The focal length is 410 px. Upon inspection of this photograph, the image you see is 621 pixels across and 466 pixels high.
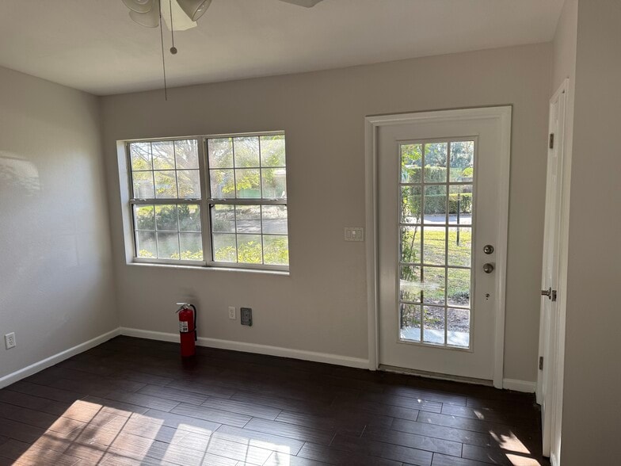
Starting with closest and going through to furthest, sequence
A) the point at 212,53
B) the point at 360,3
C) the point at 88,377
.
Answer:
1. the point at 360,3
2. the point at 212,53
3. the point at 88,377

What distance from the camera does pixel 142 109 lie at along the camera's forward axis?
12.7 feet

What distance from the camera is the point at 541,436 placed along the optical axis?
2.44 m

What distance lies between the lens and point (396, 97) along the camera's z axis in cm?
304

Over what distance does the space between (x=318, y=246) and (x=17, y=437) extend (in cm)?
237

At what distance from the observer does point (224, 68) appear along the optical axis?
3.15m

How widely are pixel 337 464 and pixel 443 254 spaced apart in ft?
5.35

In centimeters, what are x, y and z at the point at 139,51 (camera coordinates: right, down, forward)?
(-114, -121, 274)

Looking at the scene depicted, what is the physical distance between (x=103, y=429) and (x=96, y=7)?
247cm

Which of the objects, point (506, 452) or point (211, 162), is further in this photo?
point (211, 162)

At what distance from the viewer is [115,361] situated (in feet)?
11.9

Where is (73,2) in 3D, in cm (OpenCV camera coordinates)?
(-117, -114, 203)

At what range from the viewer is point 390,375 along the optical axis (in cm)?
327

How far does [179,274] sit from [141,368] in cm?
90

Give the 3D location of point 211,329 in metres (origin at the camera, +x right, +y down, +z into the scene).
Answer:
(-0.93, 0.91, 3.89)

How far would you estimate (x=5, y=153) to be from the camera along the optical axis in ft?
10.4

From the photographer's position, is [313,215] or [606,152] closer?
[606,152]

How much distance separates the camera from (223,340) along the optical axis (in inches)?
152

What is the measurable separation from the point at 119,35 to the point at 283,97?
129 cm

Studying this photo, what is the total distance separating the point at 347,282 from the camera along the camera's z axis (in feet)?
11.0

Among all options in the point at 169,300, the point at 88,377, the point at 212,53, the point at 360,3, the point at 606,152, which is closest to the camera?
the point at 606,152

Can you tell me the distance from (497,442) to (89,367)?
3201 mm
